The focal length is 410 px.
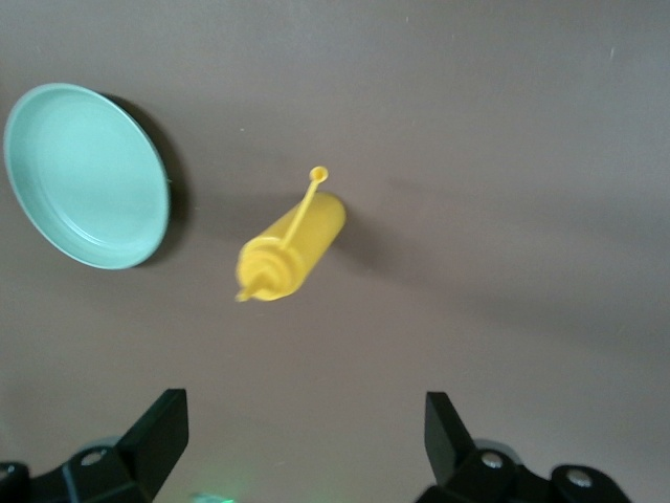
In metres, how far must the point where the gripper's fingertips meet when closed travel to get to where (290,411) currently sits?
0.390

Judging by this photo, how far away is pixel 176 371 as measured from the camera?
0.544 metres

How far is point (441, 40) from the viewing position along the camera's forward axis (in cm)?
33.1

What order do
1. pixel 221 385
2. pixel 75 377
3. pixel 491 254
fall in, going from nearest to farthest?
pixel 491 254 < pixel 221 385 < pixel 75 377

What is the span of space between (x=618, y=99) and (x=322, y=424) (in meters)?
0.464

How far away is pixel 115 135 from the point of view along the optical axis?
0.426 metres

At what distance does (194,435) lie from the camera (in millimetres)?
585

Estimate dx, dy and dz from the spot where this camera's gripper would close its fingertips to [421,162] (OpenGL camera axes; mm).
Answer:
(87, 142, -207)

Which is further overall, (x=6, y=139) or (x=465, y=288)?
(x=6, y=139)

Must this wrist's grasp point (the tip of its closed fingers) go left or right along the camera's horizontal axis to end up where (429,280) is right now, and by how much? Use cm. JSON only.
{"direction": "right", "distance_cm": 10.4}

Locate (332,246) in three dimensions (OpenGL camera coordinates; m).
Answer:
(-0.006, 0.007, -0.422)

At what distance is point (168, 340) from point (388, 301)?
11.77 inches

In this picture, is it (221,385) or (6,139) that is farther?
(221,385)

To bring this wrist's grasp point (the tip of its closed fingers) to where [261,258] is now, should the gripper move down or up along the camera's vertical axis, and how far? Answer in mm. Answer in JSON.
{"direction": "up", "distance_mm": 56}

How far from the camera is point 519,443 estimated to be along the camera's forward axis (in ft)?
1.496

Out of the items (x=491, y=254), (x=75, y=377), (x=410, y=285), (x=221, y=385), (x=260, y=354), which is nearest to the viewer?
(x=491, y=254)

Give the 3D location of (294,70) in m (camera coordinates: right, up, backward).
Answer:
(-0.039, 0.166, -0.367)

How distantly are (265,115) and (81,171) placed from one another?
0.235m

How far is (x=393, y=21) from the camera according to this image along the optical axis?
13.17 inches

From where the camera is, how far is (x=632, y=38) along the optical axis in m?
0.302

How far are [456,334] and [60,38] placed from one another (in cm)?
50.8

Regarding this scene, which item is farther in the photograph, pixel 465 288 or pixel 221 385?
pixel 221 385

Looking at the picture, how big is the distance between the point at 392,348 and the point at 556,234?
0.203m

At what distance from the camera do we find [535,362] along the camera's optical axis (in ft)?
1.356

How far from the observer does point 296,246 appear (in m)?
0.286

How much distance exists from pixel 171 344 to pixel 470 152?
16.94 inches

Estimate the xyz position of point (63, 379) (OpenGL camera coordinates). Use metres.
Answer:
(-0.415, -0.192, -0.607)
